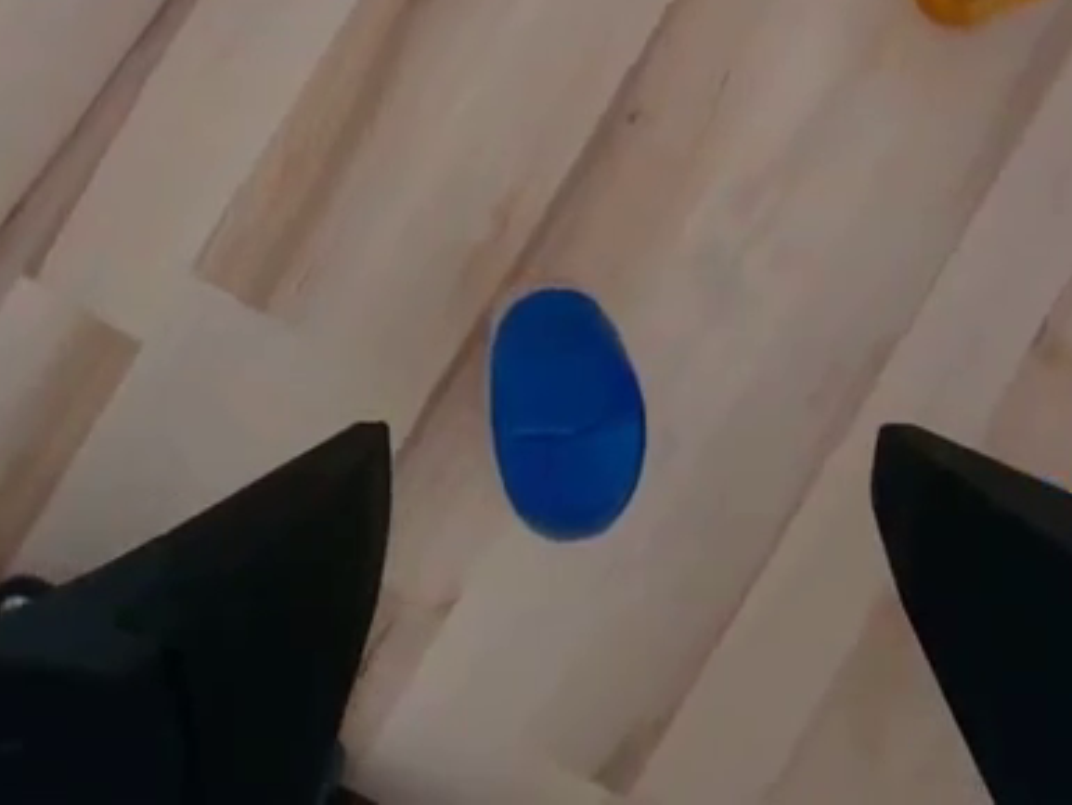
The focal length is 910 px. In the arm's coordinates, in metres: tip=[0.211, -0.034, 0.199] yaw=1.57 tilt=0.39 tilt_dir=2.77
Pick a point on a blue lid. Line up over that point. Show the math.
Blue lid: at (566, 399)
Spot straight below the gripper: (534, 395)
Error right in the image ≈ 0.008 m
Error up in the image ≈ -0.001 m
Image right, in the arm's axes = (cos(yaw), sin(yaw)) = (cos(1.57), sin(1.57)) = (0.001, 1.000)
Image up, in the arm's axes = (-sin(yaw), cos(yaw)) = (-1.000, 0.001)
Move = error right * image right + error up * image up = 0.008 * (0.001, 1.000) + (-0.001) * (-1.000, 0.001) = (0.001, 0.008) m
Goal = tip + move = (0.211, -0.034) + (0.001, 0.008) = (0.212, -0.026) m
Distance to move = sqrt(0.001^2 + 0.008^2) = 0.008 m
Lined up before moving (within 0.02 m)? 0.008 < 0.02, so yes
